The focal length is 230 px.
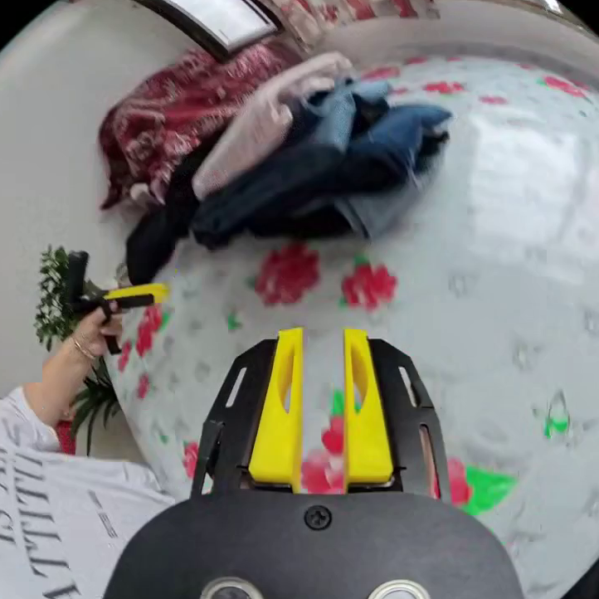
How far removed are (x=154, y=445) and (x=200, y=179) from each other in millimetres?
589

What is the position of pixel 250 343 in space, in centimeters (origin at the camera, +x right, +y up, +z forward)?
(-8.6, -7.4, 39.5)

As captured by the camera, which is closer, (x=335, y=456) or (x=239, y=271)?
(x=335, y=456)

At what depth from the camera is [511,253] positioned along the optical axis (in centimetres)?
23.0

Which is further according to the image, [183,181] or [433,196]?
[183,181]

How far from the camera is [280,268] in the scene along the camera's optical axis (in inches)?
17.21

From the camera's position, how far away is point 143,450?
452 millimetres

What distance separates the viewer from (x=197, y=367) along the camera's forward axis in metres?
0.445

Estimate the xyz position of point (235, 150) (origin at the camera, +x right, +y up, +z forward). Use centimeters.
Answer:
(-9.5, 22.2, 30.6)

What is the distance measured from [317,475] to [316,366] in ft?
0.476

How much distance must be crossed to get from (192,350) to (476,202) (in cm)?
60.3

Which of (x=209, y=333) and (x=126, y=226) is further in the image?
(x=126, y=226)

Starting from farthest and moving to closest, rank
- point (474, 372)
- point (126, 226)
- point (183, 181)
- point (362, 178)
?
point (126, 226)
point (183, 181)
point (362, 178)
point (474, 372)

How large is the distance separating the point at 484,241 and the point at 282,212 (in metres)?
0.315

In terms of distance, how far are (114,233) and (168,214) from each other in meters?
0.877

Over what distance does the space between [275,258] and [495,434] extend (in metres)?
0.442

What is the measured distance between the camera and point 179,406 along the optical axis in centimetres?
43.0

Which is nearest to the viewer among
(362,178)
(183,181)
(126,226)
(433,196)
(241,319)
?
(362,178)

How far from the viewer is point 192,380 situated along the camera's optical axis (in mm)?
437

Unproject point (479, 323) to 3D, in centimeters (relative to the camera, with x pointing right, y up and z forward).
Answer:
(20.7, -2.1, 22.1)

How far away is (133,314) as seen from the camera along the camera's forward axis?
0.797m

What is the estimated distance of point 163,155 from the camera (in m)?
0.834

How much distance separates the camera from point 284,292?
0.403m
